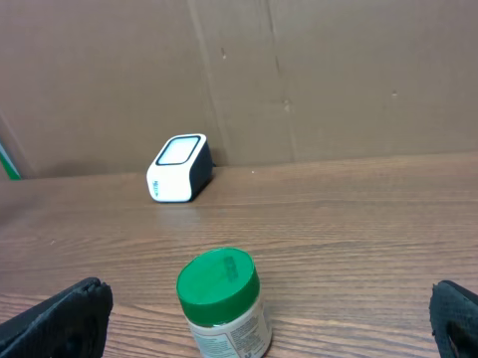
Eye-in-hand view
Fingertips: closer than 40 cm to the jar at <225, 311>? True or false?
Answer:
true
